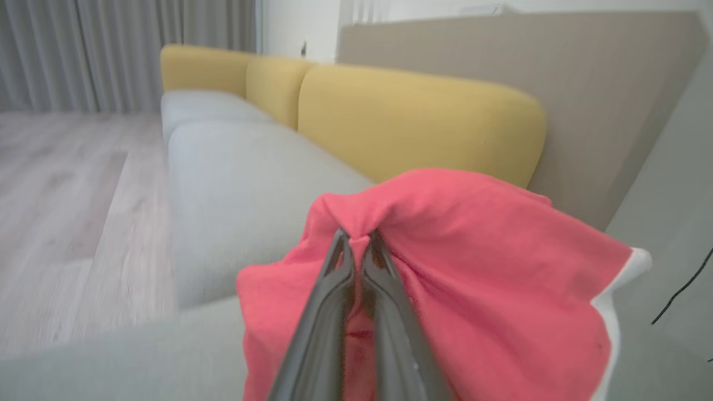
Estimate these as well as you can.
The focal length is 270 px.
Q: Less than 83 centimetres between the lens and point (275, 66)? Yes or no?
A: No
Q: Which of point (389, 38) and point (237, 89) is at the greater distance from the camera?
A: Point (237, 89)
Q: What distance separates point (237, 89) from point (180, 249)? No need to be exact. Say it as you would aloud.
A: Two hundred twenty-four centimetres
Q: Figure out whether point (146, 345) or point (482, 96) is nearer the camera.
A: Point (146, 345)
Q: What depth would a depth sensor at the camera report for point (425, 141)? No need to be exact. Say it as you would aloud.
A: Seventy-four centimetres
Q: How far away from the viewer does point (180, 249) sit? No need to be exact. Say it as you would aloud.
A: Fifty-three centimetres
